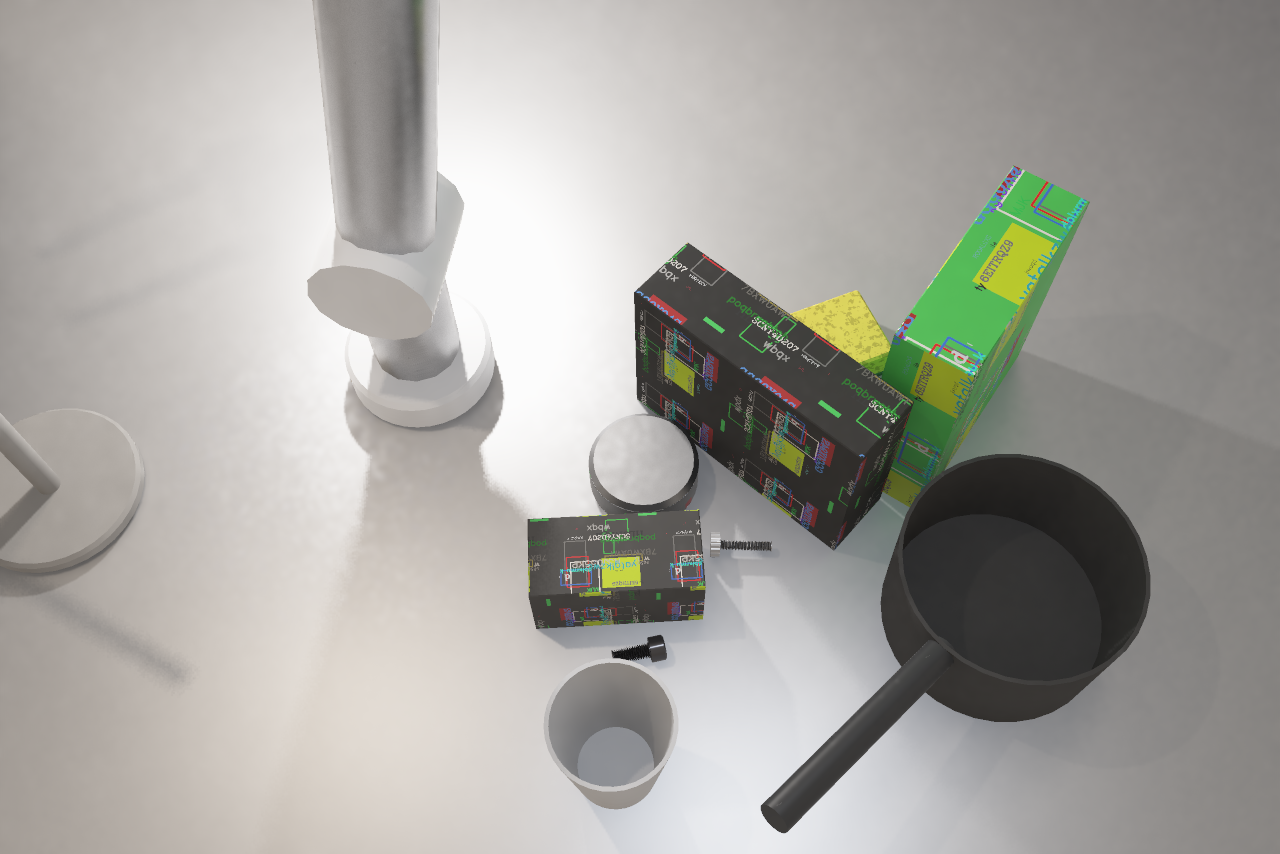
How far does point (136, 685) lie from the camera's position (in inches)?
37.16

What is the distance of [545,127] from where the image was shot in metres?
1.195

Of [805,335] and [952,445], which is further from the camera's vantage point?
[952,445]

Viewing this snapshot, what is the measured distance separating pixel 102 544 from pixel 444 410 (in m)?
0.279

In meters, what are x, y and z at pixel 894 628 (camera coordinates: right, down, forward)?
(0.182, 0.144, 0.924)

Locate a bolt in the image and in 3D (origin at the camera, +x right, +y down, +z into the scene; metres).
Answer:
(737, 545), at (0.074, 0.090, 0.979)

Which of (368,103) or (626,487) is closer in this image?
(368,103)

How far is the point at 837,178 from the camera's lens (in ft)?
3.812

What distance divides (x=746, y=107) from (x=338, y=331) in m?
0.431

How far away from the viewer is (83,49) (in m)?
1.249

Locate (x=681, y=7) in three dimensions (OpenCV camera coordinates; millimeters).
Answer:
(41, -412, 1266)

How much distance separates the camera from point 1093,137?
1181 millimetres

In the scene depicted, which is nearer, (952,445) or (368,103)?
(368,103)

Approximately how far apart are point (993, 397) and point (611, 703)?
1.342ft

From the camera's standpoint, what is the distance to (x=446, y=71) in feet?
4.034

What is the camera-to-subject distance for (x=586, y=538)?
92.3cm

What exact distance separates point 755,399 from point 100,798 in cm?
53.8

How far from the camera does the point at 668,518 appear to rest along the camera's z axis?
93.0 centimetres
